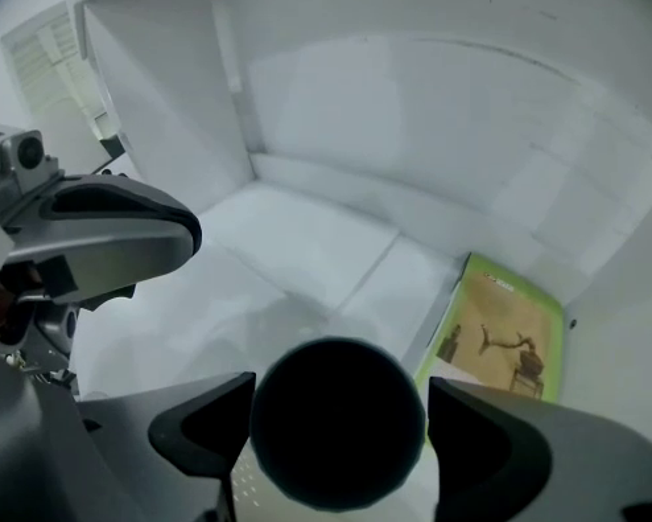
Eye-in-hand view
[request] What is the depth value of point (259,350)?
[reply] Roughly 22.4 cm.
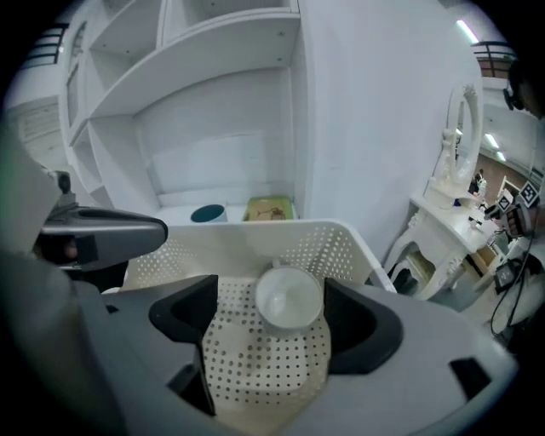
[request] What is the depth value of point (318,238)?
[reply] Roughly 19.1 cm.
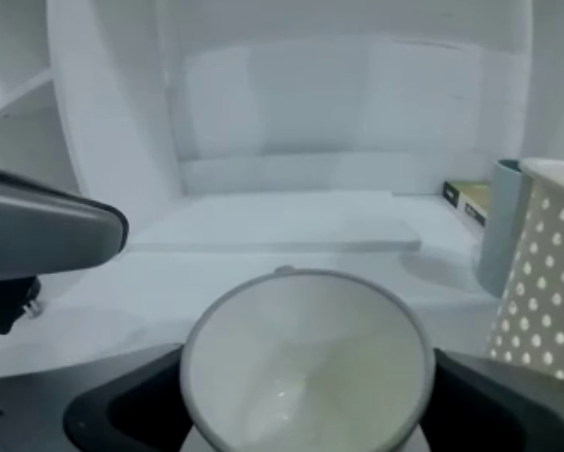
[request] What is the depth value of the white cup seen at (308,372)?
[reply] Roughly 9.7 cm.
